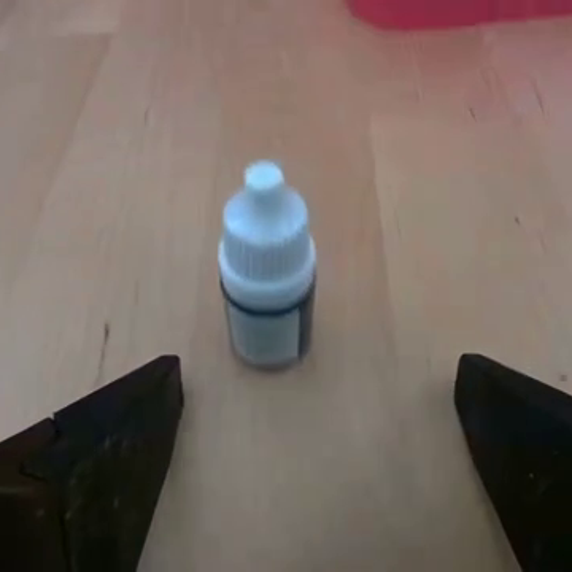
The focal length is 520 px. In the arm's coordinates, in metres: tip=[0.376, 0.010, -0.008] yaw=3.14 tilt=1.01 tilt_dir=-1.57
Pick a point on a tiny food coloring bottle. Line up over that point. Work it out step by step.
Tiny food coloring bottle: pixel (267, 272)
Going straight down, the gripper lands at: (323, 381)
Offset right in the image ≈ -0.011 m
Offset up in the image ≈ 0.004 m
Image right, in the arm's axes = (cos(yaw), sin(yaw)) = (cos(3.14), sin(3.14)) = (-1.000, 0.002)
Image up, in the arm's axes = (-sin(yaw), cos(yaw)) = (-0.002, -1.000)
Move = offset right × image right + offset up × image up = -0.011 × (-1.000, 0.002) + 0.004 × (-0.002, -1.000) = (0.011, -0.004) m
Goal = tip + move = (0.376, 0.010) + (0.011, -0.004) = (0.387, 0.006) m
Distance to move = √(0.011² + (-0.004)²) = 0.012 m
Lined up already (within 0.02 m)? 0.012 < 0.02, so yes
